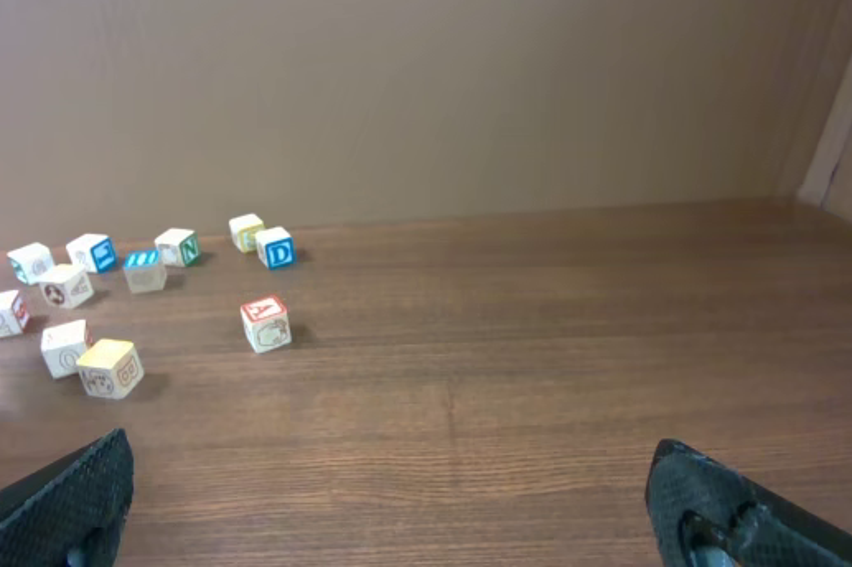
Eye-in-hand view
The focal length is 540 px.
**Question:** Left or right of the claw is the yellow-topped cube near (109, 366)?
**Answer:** Left.

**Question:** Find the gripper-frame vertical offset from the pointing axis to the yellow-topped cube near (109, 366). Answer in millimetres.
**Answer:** 146 mm down.

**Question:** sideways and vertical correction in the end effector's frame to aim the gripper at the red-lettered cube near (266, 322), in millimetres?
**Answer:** 99 mm to the left, 141 mm down.

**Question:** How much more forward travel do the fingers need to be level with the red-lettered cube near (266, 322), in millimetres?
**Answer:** Roughly 292 mm.

